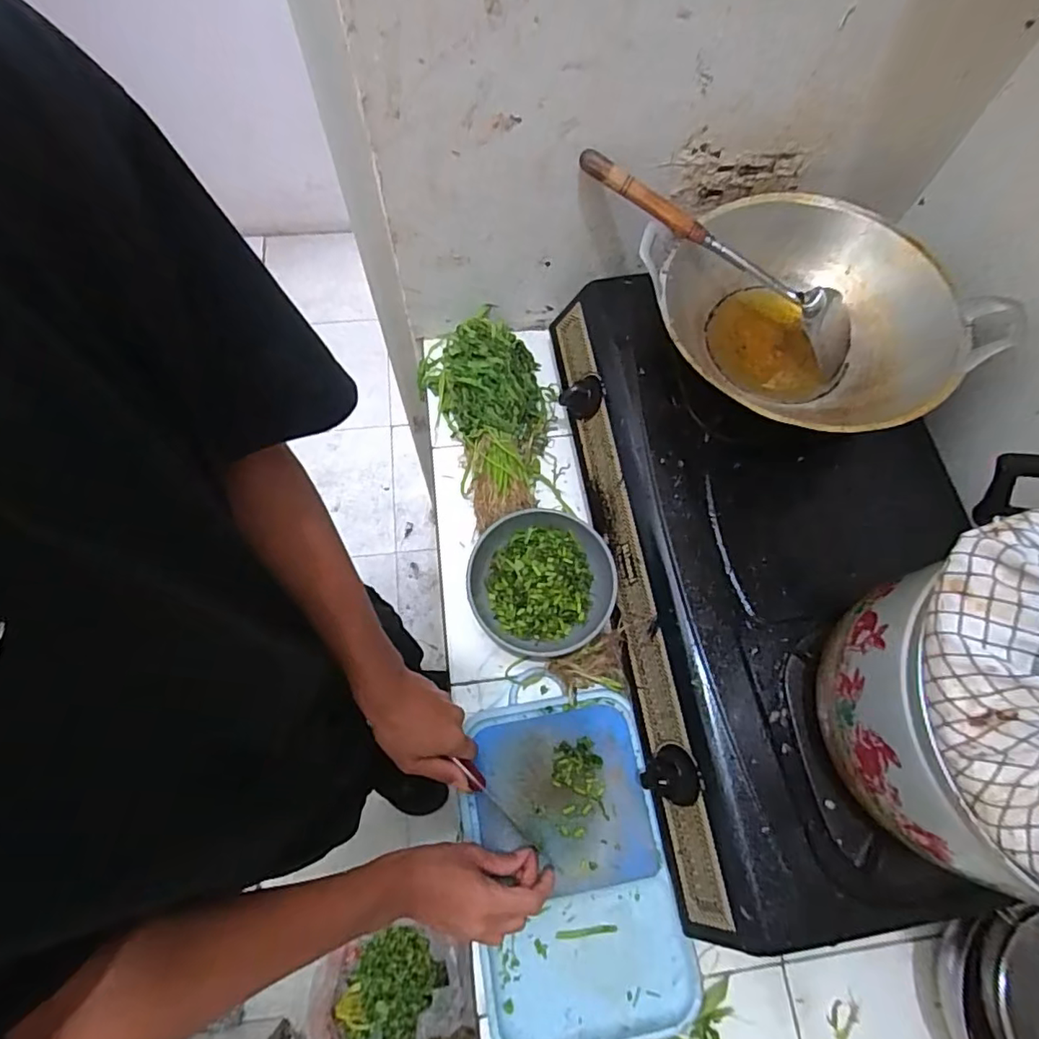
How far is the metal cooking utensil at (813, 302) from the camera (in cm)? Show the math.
Edges: (589, 148), (842, 372)
Actual span ~ 34.4 cm
Apparent span = sqrt((842 - 589)**2 + (372 - 148)**2) = 338 px
Focal length ~ 560 px
Distance from the camera = focal length * actual span / apparent span = 560 * 34.4 / 338 = 57.0 cm
